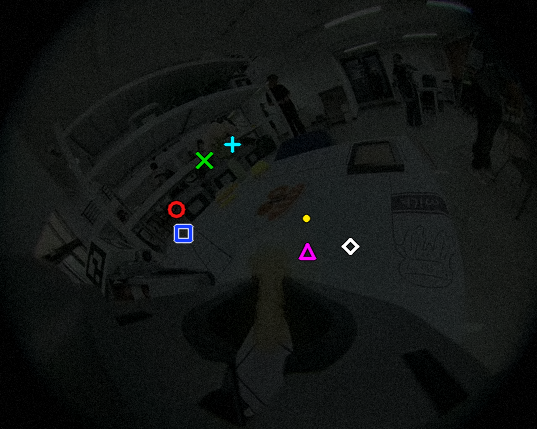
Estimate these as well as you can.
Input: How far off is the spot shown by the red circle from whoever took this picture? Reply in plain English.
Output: Roughly 88.3 cm.
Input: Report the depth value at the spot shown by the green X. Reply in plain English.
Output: Roughly 85.6 cm.
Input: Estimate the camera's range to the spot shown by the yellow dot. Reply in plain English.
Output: Around 21.4 cm.
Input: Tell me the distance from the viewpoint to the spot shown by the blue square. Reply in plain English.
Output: The camera is 54.7 cm from the spot shown by the blue square.
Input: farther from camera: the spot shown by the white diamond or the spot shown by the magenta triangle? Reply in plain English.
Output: My answer is the spot shown by the magenta triangle.
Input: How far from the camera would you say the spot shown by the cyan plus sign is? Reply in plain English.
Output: About 49.6 cm.
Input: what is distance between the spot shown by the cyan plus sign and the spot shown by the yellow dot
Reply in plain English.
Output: They're about 48.5 cm apart.
